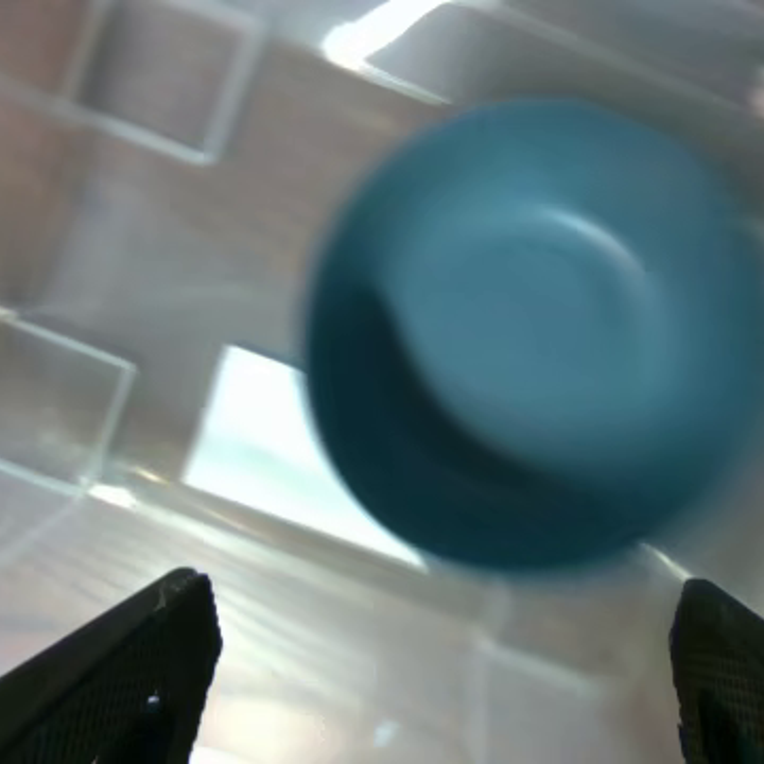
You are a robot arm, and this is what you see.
> In which lateral direction, left or right, does the blue bowl at (542,330) sit relative to the gripper?
right
> How far to go forward till I'm level with the blue bowl at (542,330)? A rough figure will do.
21 cm
